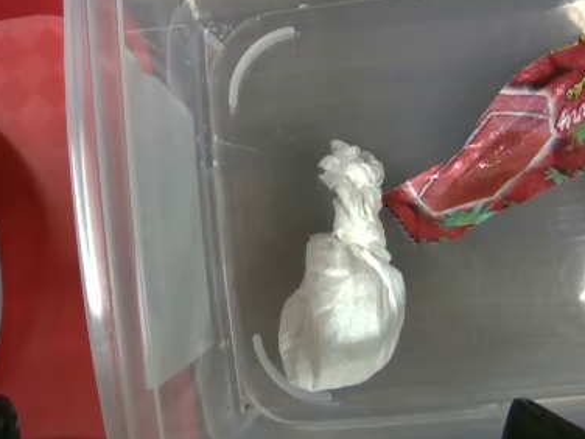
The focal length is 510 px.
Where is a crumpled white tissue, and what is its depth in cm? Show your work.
Position in the image: (346, 309)
Endpoints: (323, 390), (381, 165)
Apparent size = √((381 − 323)² + (390 − 165)²) = 232 px
Physical size ≈ 8.0 cm
Distance = focal length × physical size ÷ apparent size = 510 × 8.0 ÷ 232 = 17.6 cm
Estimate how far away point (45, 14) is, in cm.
21.0
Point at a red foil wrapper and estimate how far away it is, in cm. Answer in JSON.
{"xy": [560, 106], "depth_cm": 18.2}
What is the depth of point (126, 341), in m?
0.11
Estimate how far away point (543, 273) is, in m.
0.20
